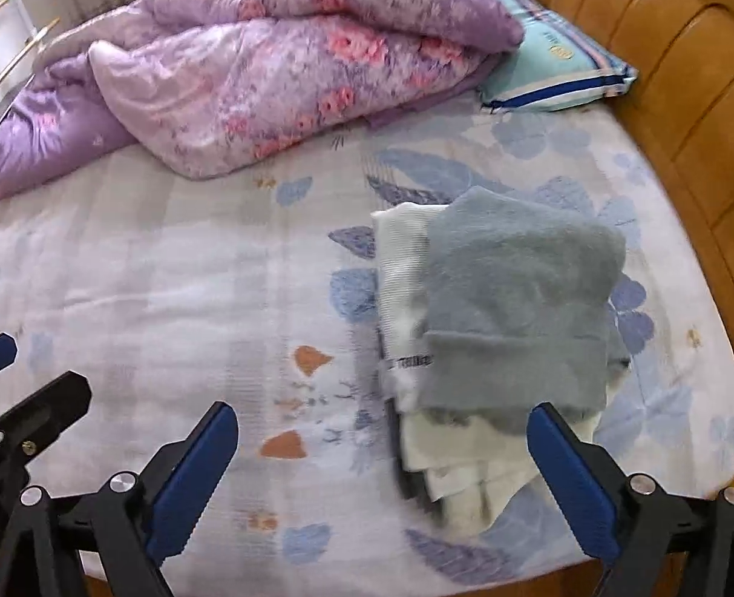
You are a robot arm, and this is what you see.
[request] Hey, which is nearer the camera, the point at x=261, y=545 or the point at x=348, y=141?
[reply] The point at x=261, y=545
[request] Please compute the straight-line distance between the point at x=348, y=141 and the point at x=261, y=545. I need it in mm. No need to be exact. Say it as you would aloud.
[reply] Six hundred seventy-six millimetres
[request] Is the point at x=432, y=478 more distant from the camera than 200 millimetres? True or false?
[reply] True
